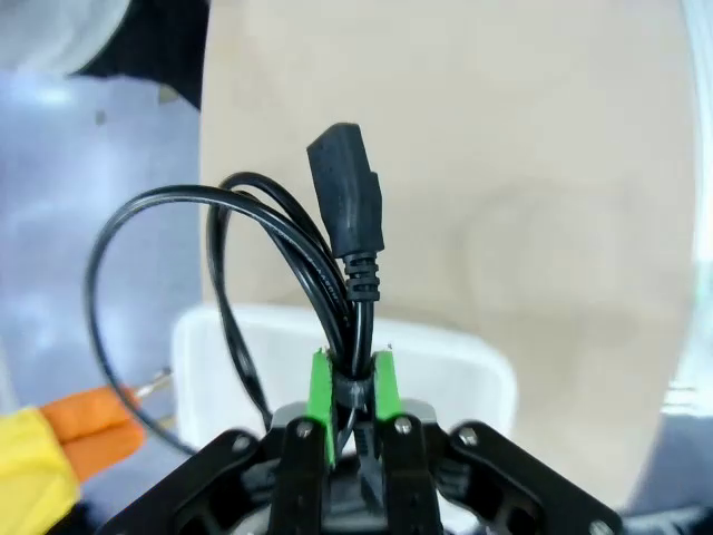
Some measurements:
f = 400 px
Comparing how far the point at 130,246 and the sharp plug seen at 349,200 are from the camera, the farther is the point at 130,246.
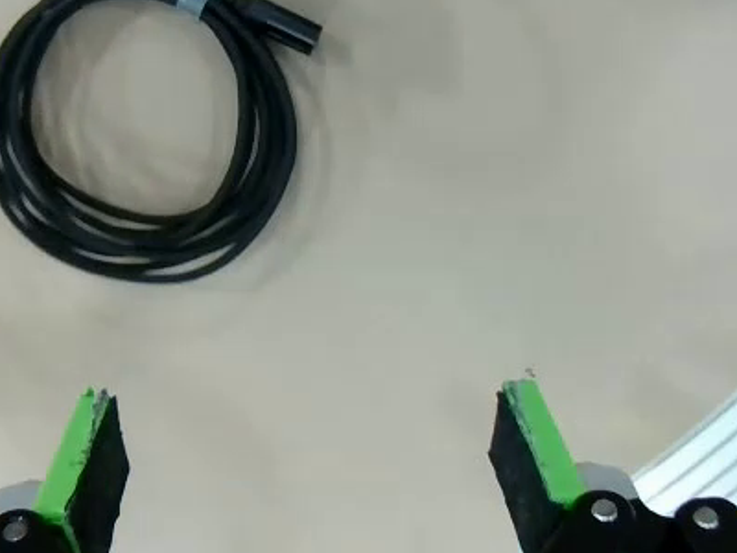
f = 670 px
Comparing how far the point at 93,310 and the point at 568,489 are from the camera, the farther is the point at 93,310.
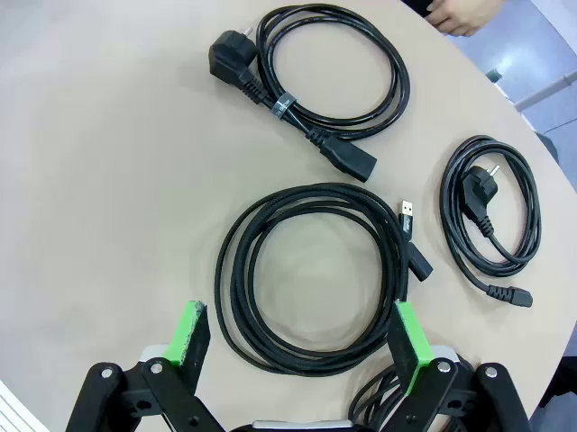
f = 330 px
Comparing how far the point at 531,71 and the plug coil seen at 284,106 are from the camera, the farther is the point at 531,71.
